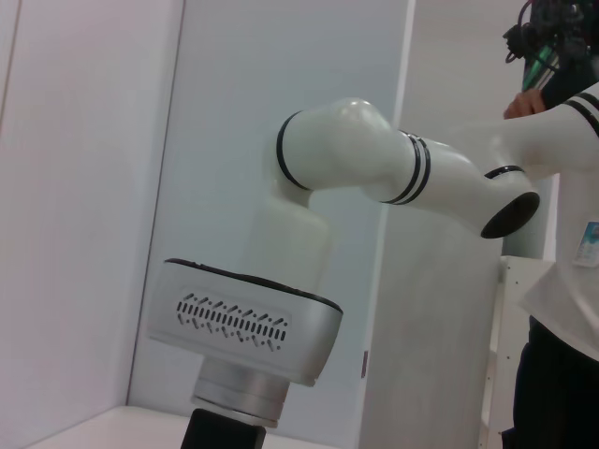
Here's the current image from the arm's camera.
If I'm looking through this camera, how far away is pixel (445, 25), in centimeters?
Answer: 208.7cm
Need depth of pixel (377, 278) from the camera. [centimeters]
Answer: 95.0cm
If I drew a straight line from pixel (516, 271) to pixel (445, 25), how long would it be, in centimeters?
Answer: 92.3cm
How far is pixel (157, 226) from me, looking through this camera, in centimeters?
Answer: 97.6cm
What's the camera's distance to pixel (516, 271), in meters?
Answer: 1.850m
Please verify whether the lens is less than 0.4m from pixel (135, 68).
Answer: no
